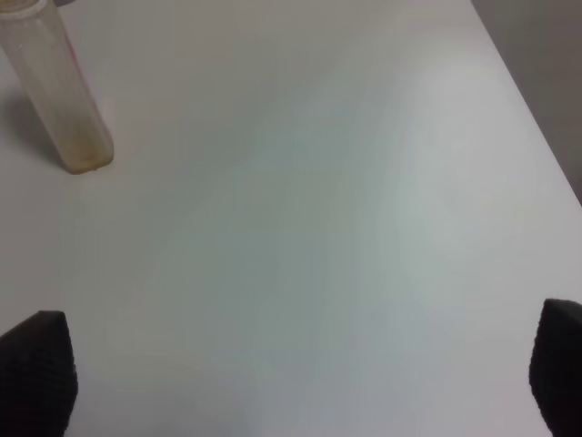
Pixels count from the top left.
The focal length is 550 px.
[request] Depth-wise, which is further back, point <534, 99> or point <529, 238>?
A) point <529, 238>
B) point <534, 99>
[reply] B
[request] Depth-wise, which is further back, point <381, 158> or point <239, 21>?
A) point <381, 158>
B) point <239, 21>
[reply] B
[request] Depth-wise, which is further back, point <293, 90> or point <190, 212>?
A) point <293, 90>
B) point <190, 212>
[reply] A
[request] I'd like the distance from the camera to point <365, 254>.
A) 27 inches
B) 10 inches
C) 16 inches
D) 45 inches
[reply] C
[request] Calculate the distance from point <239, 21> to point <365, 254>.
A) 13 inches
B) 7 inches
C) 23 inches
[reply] A
